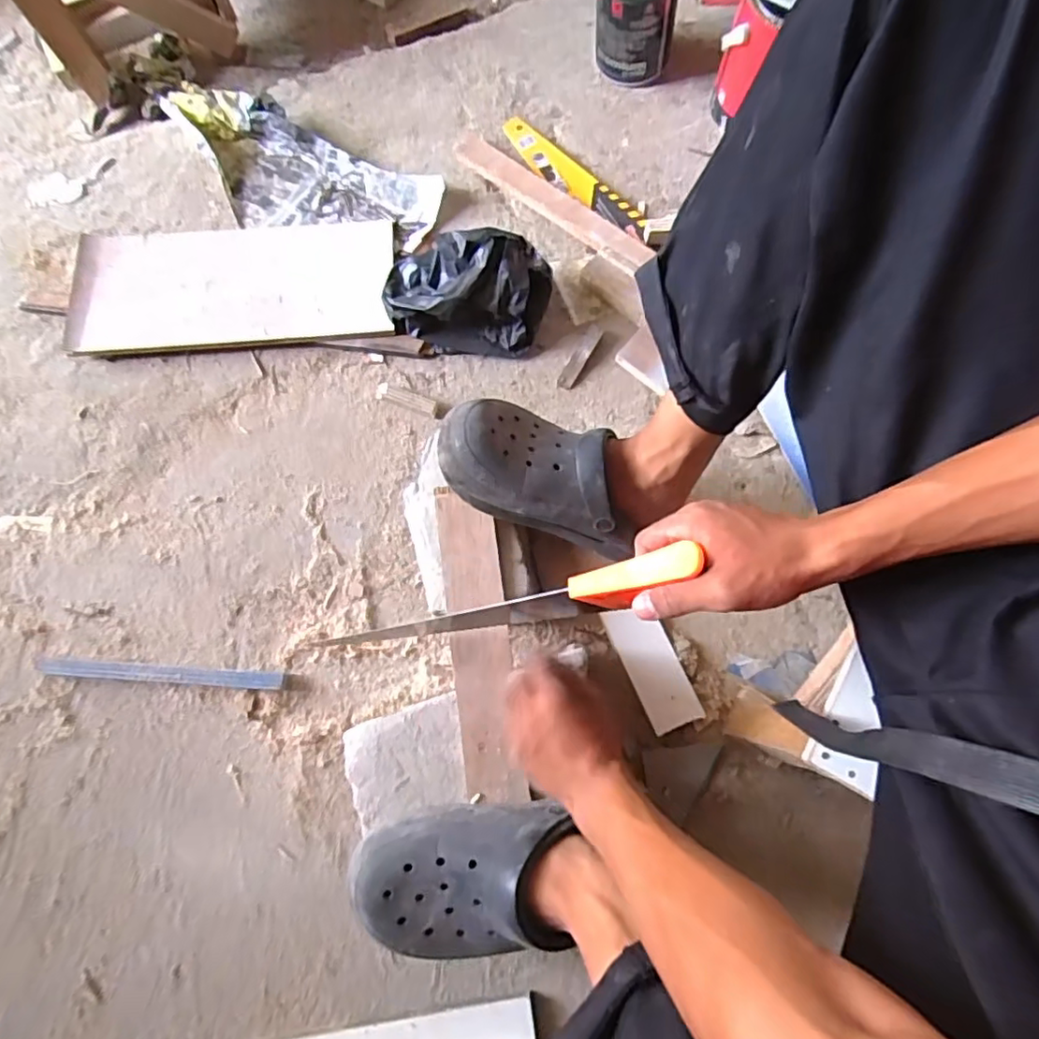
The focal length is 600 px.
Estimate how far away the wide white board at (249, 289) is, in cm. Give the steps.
Endpoints: (69, 297), (386, 280)
True size ~ 40.5 cm
Apparent size = sqrt((386 - 69)**2 + (297 - 280)**2) = 317 px
Distance = focal length * true size / apparent size = 600 * 40.5 / 317 = 76.7 cm
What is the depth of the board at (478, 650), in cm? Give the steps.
Endpoints: (466, 504), (498, 802)
True size ~ 29.1 cm
Apparent size = sqrt((498 - 466)**2 + (802 - 504)**2) = 300 px
Distance = focal length * true size / apparent size = 600 * 29.1 / 300 = 58.2 cm
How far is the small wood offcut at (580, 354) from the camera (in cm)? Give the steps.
Endpoints: (598, 326), (562, 389)
True size ~ 9.0 cm
Apparent size = sqrt((598 - 562)**2 + (389 - 326)**2) = 73 px
Distance = focal length * true size / apparent size = 600 * 9.0 / 73 = 74.0 cm
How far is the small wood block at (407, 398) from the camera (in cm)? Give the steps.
Endpoints: (376, 388), (439, 411)
True size ~ 8.2 cm
Apparent size = sqrt((439 - 376)**2 + (411 - 388)**2) = 67 px
Distance = focal length * true size / apparent size = 600 * 8.2 / 67 = 73.4 cm
